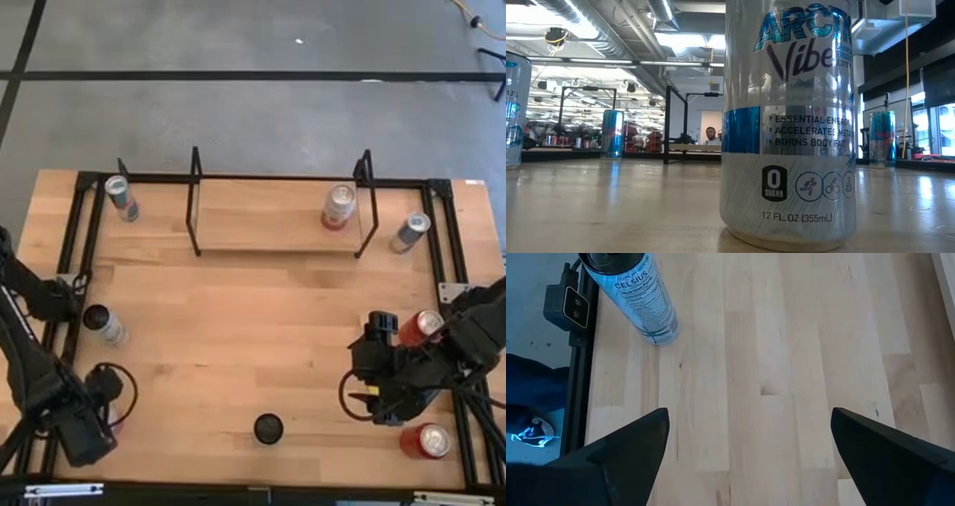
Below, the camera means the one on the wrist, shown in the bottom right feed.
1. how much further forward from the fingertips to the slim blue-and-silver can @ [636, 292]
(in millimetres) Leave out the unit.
118
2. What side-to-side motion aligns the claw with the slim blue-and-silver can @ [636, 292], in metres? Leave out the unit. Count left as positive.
0.094
